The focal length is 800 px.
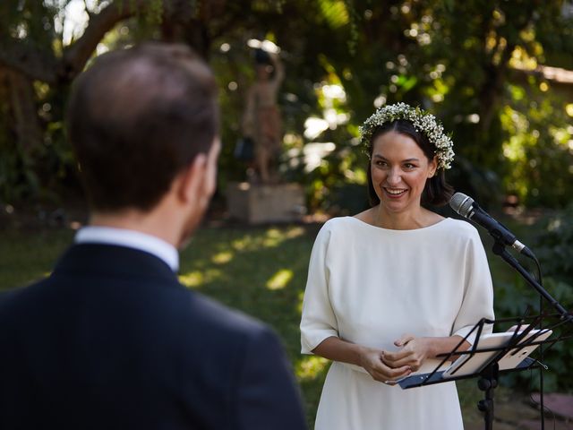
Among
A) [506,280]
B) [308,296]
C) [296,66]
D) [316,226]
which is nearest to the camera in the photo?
[308,296]

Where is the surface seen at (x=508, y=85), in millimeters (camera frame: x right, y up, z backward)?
(3607, 2106, -13094)

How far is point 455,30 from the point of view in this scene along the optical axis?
10.6 metres

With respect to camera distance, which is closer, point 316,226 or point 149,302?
point 149,302

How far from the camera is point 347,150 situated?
40.3 feet

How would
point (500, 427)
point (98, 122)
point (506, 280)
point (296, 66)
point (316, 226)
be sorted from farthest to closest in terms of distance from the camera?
point (296, 66), point (316, 226), point (506, 280), point (500, 427), point (98, 122)

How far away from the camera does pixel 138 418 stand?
1.15m

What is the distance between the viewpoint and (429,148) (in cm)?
296

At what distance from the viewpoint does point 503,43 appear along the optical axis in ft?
38.5

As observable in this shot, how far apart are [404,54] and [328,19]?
153 cm

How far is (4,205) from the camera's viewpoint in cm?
1280

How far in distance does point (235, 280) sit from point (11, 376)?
287 inches

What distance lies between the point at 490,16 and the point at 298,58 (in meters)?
5.43

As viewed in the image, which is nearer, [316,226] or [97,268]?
[97,268]

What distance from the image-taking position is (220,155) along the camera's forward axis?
15.3 meters

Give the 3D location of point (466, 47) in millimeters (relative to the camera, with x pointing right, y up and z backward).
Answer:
(2506, 2331, -11227)

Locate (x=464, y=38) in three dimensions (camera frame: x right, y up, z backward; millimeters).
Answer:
(2367, 2343, -10711)

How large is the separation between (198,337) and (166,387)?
0.28 ft

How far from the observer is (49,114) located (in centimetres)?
1534

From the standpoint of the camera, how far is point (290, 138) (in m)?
14.9

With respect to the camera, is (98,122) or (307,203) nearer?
(98,122)

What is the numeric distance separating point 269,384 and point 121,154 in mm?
405

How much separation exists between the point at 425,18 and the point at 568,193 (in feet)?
12.4
